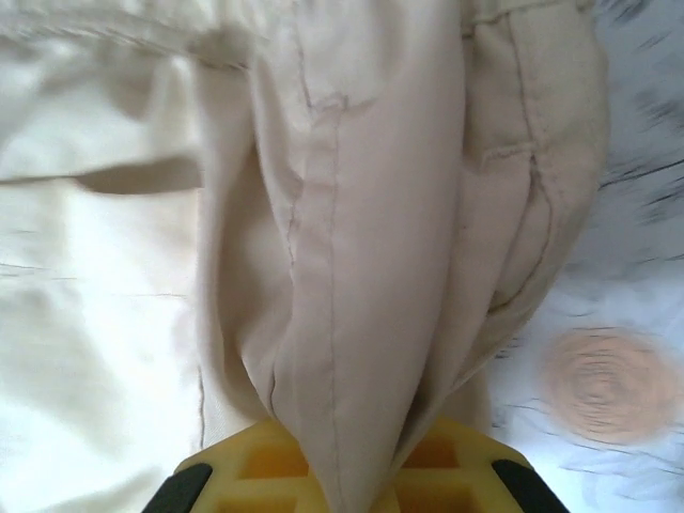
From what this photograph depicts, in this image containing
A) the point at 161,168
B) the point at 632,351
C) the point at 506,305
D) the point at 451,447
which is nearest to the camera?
the point at 451,447

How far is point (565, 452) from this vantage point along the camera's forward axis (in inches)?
5.43

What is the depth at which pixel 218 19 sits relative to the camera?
160 mm

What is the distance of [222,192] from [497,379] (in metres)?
0.12

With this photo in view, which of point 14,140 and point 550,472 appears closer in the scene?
point 550,472

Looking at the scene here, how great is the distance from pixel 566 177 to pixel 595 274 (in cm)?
3.9

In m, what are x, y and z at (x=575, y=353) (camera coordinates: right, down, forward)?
(0.074, 0.031, 0.134)

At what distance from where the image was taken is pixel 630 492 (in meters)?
0.13

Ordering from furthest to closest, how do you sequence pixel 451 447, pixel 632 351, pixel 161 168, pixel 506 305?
pixel 161 168, pixel 632 351, pixel 506 305, pixel 451 447

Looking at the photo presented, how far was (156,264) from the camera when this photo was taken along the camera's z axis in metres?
0.18

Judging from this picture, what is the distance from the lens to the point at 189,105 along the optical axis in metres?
0.17

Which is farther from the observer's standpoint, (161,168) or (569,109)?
(161,168)

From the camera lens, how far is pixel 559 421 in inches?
5.42

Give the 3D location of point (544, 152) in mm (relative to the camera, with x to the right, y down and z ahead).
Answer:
(53, -28, 110)

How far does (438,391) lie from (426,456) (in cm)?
1.3

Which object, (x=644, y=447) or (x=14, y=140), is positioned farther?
(x=14, y=140)

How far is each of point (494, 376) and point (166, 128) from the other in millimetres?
162

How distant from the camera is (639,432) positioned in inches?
5.09

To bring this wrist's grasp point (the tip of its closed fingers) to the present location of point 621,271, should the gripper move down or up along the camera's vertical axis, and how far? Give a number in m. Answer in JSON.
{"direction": "up", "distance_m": 0.031}

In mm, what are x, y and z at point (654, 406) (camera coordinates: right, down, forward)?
(95, 46, 127)

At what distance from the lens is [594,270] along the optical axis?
0.13m

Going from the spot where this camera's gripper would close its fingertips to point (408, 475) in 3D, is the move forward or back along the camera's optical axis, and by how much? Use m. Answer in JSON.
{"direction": "back", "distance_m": 0.033}

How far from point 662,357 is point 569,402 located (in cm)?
3.0

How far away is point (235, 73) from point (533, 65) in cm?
10.7

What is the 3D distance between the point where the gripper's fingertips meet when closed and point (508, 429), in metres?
0.08

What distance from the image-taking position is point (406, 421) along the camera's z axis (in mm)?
77

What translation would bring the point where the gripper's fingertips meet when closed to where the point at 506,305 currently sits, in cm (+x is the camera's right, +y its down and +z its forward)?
(3.8, -2.4, 0.9)
